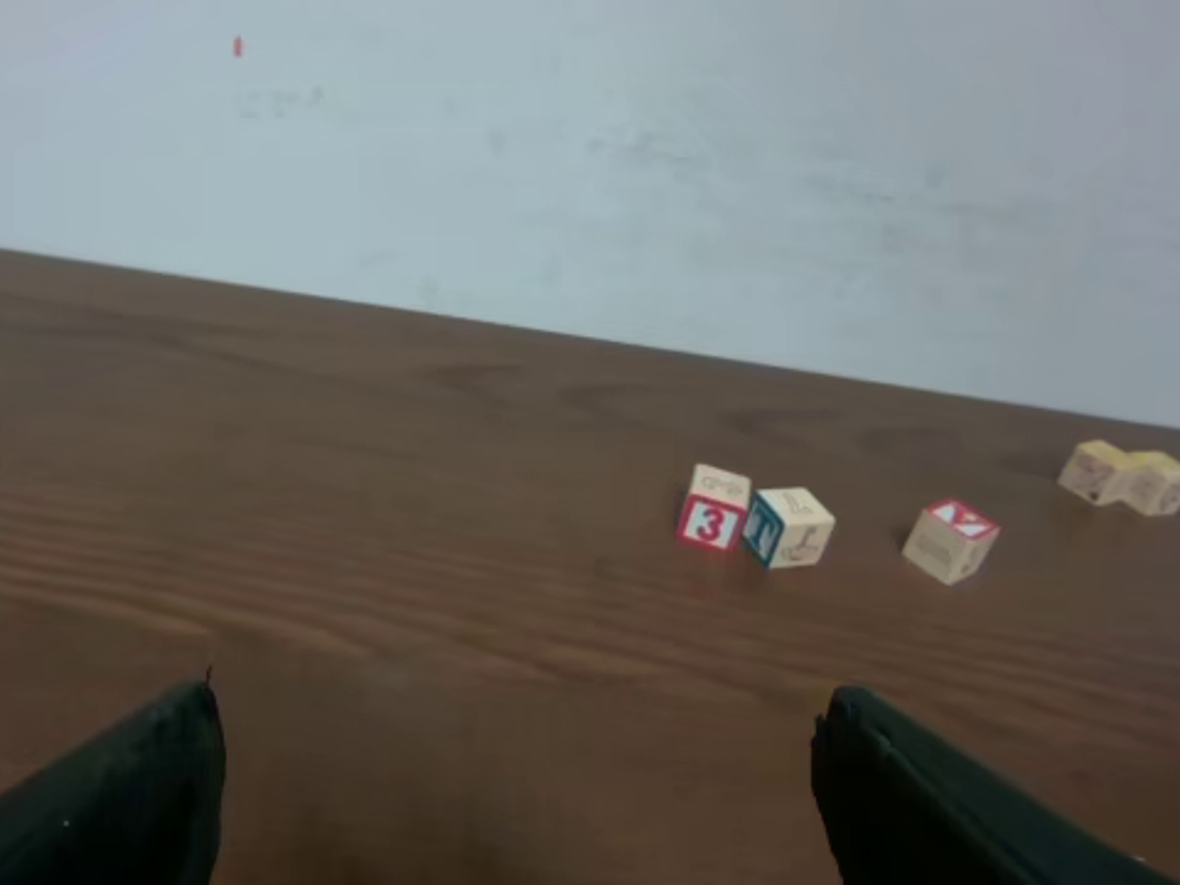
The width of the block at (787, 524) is 0.043 meters.
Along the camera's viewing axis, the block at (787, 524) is 0.389 meters out.
